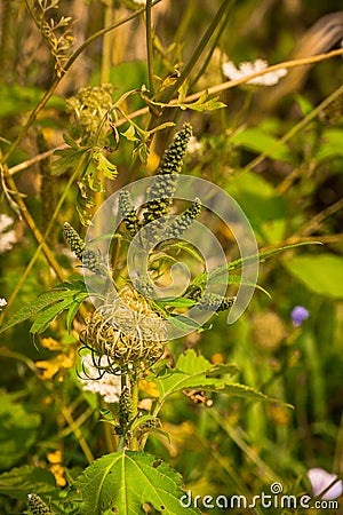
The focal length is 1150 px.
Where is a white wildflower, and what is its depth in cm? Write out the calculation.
Position in the image: (253, 69)
Edge pixels: (223, 69), (284, 76)
Apparent size = sqrt((284 - 223)^2 + (76 - 69)^2) = 61 px
Physical size: about 6.4 cm
Depth = focal length * physical size / apparent size = 1150 * 6.4 / 61 = 120.7 cm
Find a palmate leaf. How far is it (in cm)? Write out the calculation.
Position in the image: (202, 379)
Edge pixels: (156, 378), (282, 403)
Apparent size = sqrt((282 - 156)^2 + (403 - 378)^2) = 128 px
Physical size: about 11.1 cm
Depth = focal length * physical size / apparent size = 1150 * 11.1 / 128 = 99.7 cm
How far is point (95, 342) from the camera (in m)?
0.865
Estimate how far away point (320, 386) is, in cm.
157.4
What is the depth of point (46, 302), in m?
0.849
